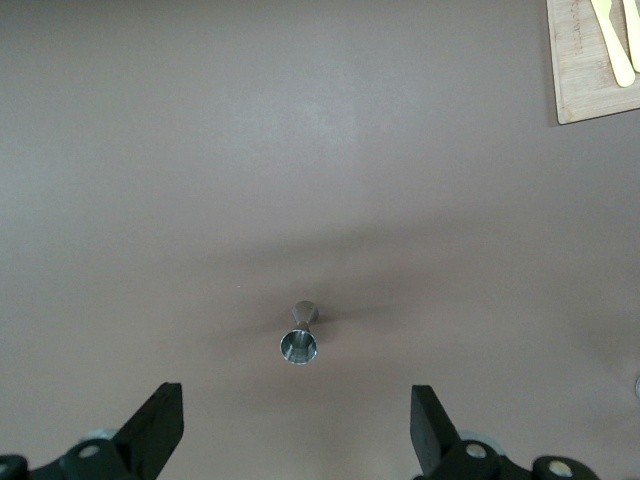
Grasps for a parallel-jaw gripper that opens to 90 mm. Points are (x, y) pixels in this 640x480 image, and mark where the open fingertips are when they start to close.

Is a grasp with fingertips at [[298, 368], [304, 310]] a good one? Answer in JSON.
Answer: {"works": true}

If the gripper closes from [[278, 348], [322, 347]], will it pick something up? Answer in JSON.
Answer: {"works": true}

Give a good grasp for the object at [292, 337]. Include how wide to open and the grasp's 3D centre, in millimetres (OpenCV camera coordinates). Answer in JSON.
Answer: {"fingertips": [[275, 335], [324, 342]], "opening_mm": 69, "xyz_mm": [-33, 132, 541]}

